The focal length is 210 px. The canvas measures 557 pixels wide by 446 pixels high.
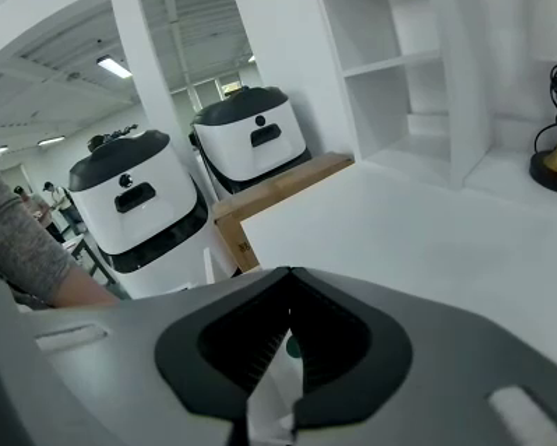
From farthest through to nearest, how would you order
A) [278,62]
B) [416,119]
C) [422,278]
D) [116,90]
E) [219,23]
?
[116,90], [219,23], [278,62], [416,119], [422,278]

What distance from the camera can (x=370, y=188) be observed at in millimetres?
440

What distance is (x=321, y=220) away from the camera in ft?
1.37

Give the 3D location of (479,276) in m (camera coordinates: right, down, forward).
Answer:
(0.242, 0.082, 0.203)

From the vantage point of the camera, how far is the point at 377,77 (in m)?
0.43

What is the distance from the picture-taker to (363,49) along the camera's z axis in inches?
15.19

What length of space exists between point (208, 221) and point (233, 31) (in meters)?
3.84

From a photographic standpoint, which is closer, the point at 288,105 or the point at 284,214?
the point at 284,214

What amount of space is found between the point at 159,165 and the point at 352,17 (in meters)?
0.87

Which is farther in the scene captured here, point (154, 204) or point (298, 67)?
point (298, 67)

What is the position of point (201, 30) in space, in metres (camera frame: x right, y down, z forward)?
(-1.327, -2.960, 2.362)

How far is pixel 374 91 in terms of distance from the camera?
0.45 meters

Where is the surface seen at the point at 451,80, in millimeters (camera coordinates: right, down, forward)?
(265, -200, 208)

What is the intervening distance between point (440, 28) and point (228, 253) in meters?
1.13

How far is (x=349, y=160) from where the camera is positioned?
82.9 cm

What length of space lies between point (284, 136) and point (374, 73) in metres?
0.63

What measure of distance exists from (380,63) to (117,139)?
3.037ft

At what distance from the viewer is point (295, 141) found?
1.05 metres

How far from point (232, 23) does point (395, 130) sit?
12.180ft

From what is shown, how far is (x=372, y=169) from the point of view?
49.9cm

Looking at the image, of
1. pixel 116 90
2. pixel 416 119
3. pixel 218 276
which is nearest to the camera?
pixel 218 276

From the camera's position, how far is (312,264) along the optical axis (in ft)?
1.10

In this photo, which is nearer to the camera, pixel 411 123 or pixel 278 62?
pixel 411 123
